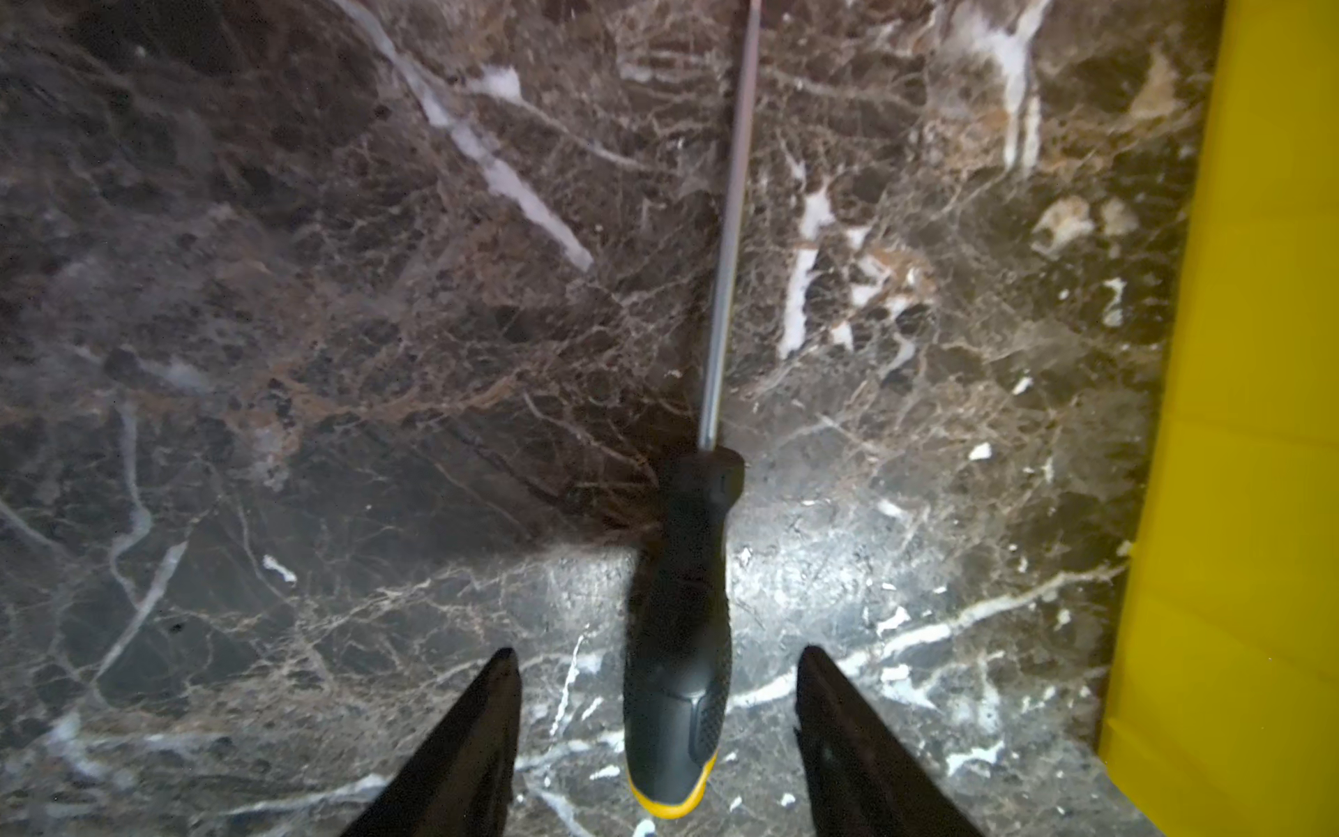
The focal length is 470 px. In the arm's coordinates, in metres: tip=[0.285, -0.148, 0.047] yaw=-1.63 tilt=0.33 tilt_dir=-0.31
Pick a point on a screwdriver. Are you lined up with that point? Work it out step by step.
Screwdriver: at (676, 678)
Going straight down, the gripper lands at: (649, 640)
Error right in the picture ≈ 0.005 m
Error up in the picture ≈ -0.007 m
Picture right, in the arm's axes = (cos(yaw), sin(yaw)) = (cos(-1.63), sin(-1.63)) = (-0.059, -0.998)
Picture up, in the arm's axes = (-sin(yaw), cos(yaw)) = (0.998, -0.059)
Move = error right * picture right + error up * picture up = 0.005 * (-0.059, -0.998) + (-0.007) * (0.998, -0.059) = (-0.007, -0.005) m
Goal = tip + move = (0.285, -0.148) + (-0.007, -0.005) = (0.278, -0.153) m
Length of the move = sqrt((-0.007)^2 + (-0.005)^2) = 0.009 m
Lined up (within 0.02 m)? 0.009 < 0.02, so yes
